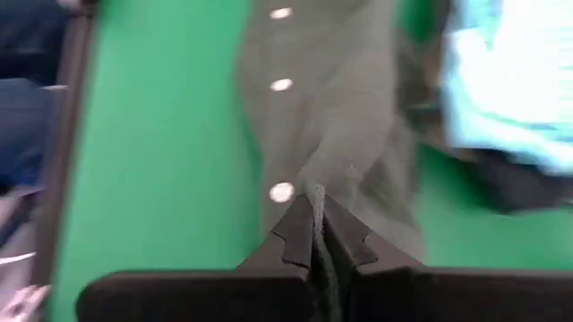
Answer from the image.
Q: How far away does the spot at (x=38, y=139) sit from the point where this was shot?
A: 28.0 centimetres
Q: Need depth of the spot at (x=154, y=225) from the camera.
A: 27.2 centimetres
Q: Which is more close to camera, the spot at (x=466, y=139) or the spot at (x=208, y=148)?
A: the spot at (x=466, y=139)
Q: Find the distance between the spot at (x=98, y=199) and the camera.
A: 27.3 centimetres
